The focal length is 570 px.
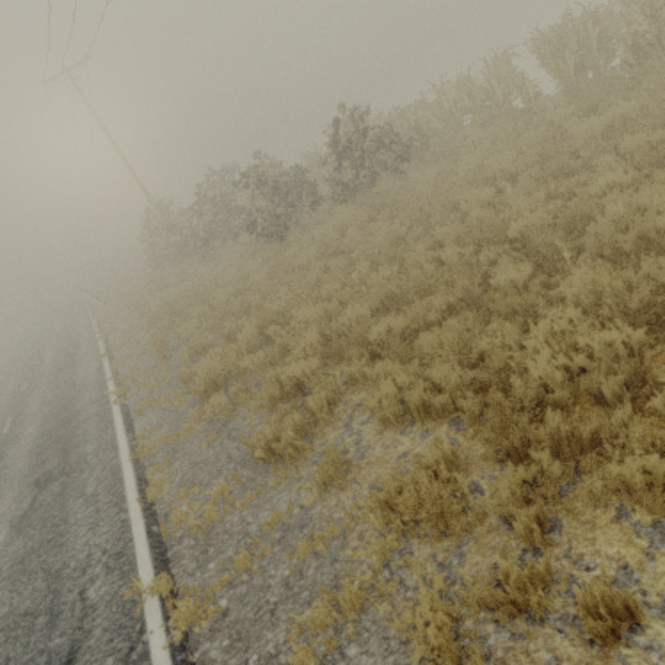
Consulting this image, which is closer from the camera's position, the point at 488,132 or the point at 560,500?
the point at 560,500

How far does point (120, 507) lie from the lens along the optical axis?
832cm

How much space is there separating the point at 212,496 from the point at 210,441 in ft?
5.08

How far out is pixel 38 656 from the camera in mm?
6174

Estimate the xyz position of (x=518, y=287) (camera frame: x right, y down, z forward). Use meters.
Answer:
(2.31, -0.61, 7.44)

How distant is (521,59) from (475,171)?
18094 millimetres

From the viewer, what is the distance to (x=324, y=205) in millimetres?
18930

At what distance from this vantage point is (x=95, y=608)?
21.0 ft

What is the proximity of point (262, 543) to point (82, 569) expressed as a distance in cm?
283

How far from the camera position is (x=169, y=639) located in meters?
5.42

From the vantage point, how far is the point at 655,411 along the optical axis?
511 cm

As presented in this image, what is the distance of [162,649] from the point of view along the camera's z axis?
5.35 meters

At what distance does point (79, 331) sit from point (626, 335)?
1119 inches

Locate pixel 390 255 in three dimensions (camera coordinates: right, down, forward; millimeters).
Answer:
(1043, -1500, 10812)

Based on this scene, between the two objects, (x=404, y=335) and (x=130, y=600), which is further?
(x=404, y=335)

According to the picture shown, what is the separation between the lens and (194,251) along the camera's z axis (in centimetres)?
2731

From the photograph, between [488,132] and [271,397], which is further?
[488,132]

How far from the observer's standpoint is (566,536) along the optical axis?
4.36 meters

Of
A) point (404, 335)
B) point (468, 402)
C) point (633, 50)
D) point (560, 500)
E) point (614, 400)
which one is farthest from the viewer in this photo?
point (633, 50)

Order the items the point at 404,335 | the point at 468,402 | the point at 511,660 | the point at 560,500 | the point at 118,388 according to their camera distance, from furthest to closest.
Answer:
the point at 118,388, the point at 404,335, the point at 468,402, the point at 560,500, the point at 511,660

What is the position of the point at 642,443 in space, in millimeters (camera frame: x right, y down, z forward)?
(2205, 773, 4430)

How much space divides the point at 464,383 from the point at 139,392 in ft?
31.0
